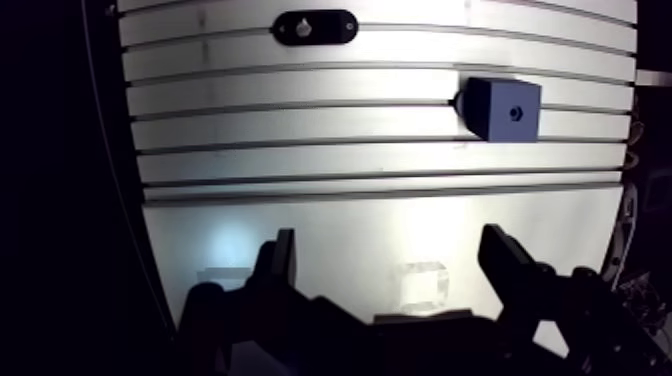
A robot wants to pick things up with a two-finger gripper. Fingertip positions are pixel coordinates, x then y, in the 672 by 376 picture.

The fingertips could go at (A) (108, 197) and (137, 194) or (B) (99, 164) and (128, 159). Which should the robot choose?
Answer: A

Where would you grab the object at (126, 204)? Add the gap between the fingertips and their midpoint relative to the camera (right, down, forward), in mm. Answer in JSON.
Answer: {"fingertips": [[113, 212], [140, 205]], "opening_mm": 51, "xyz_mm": [-288, 25, 515]}

